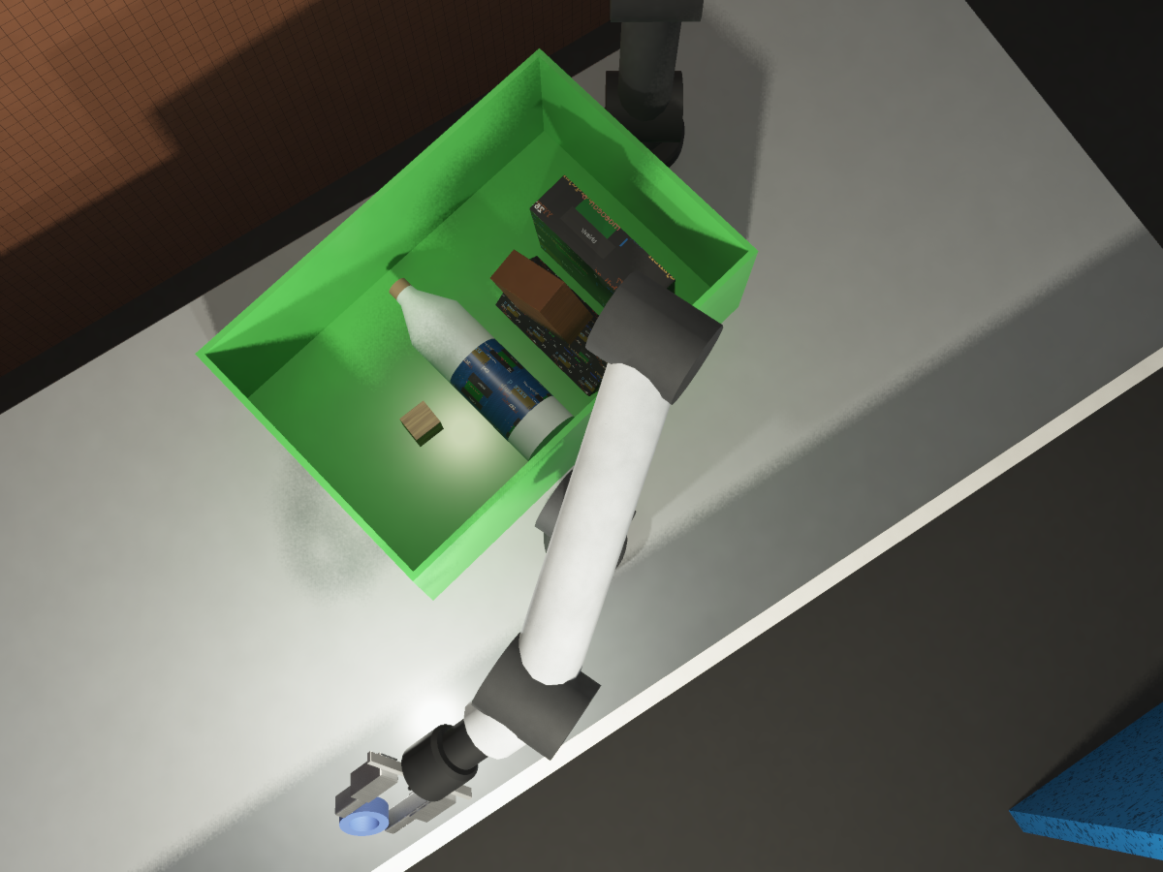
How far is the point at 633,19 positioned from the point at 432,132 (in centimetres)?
116.9

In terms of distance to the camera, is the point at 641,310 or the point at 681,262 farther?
the point at 681,262

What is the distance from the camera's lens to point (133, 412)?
1850mm

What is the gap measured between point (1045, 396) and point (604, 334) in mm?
933

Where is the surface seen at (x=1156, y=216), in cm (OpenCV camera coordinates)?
(113.6, -43.4, 259.4)

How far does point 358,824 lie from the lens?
1411 mm

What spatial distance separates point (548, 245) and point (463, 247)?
0.136m

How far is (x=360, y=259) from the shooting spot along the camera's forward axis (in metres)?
1.786

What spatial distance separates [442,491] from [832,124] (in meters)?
0.793

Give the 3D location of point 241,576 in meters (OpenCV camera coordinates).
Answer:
(-0.465, 0.193, 1.797)

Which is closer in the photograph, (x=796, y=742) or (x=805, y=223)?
(x=805, y=223)

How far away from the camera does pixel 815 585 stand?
1593 millimetres

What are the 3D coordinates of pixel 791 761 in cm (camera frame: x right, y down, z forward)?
(37.7, 58.4, 235.8)

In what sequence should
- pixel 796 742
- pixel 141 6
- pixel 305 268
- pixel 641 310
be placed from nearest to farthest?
pixel 641 310
pixel 305 268
pixel 141 6
pixel 796 742

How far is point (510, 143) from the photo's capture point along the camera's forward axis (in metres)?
1.883

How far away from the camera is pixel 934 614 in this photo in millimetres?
2417

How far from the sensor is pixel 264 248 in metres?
2.581

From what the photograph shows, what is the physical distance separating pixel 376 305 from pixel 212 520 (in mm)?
379

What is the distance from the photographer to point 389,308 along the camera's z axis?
1882 mm

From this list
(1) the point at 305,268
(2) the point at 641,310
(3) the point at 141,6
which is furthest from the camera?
(3) the point at 141,6

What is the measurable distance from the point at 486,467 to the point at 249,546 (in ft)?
1.123

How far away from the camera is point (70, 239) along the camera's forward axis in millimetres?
2250
